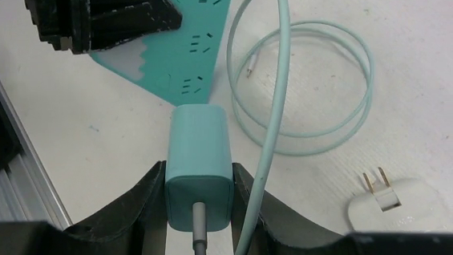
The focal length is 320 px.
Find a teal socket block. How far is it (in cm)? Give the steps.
Location: (199, 165)
Edge pixels: (167, 167), (232, 167)
Size in the image = 232 - 167 = 65 px
True size ~ 2.5 cm
Depth = focal length * true size / size in the image = 320 * 2.5 / 65 = 12.3 cm
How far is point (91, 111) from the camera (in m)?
0.376
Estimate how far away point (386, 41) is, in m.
0.281
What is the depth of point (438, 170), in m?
0.247
